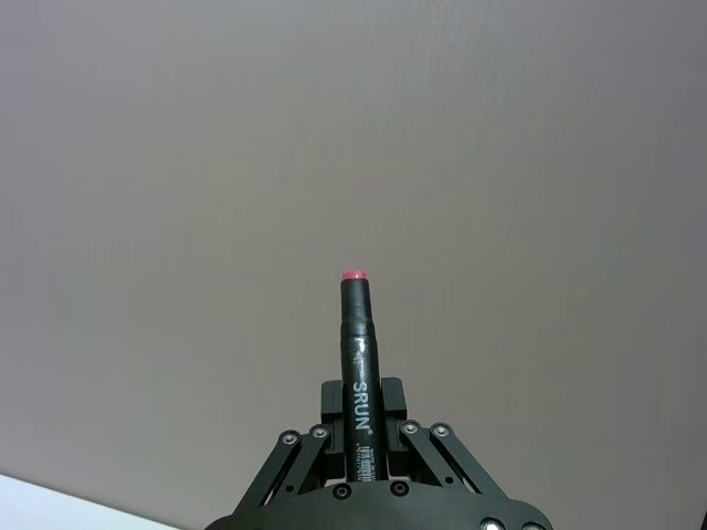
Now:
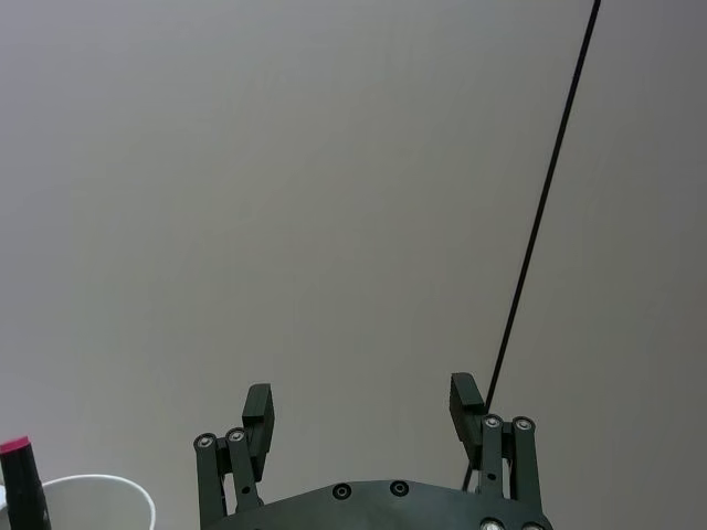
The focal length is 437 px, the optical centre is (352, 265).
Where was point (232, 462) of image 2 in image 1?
on the gripper
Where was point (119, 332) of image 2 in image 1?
[274, 338]
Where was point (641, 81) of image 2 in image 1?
out of view
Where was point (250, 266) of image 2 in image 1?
[447, 254]
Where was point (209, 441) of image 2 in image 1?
on the gripper
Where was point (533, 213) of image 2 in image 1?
out of view
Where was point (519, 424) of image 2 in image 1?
on the gripper
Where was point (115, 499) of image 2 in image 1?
out of view
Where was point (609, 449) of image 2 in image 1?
out of view
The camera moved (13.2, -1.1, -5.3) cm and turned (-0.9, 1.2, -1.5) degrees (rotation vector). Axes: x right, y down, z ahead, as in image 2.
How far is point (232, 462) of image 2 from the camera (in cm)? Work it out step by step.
Same point in image 1: it moves with the camera, so can't triangulate
Depth ≈ 13.2 cm
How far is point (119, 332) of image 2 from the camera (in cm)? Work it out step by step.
Same point in image 1: (274, 338)
Lens distortion: small
Corrected for the turn = (274, 338) rotated by (0.9, -1.2, 1.5) degrees = (263, 329)
Shift in x = 263 − 119 = 144 px
Pixels from centre = 263 − 352 = -89 px
Depth = (focal length × move right − pixels from centre × move ahead) ÷ shift = (437 × 13.2 − (-89) × (-5.3)) ÷ 144 = (5768.4 − 471.7) ÷ 144 = 5296.7 ÷ 144 = 36.8 cm
